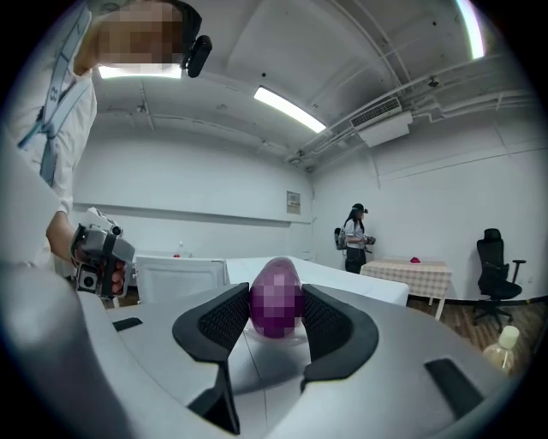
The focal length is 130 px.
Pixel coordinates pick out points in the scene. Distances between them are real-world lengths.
Euclidean distance pixel [304, 225] to pixel [239, 242] ... 1.77 m.
Euclidean distance pixel [174, 139] to pixel [198, 233] ... 1.87 m.
Euclidean distance pixel [263, 147] to pixel [277, 135] ... 0.42 m.
farther one between pixel [304, 225] and pixel [198, 233] ... Pixel [304, 225].
far object pixel [174, 139] vs pixel [277, 135] ... Pixel [277, 135].
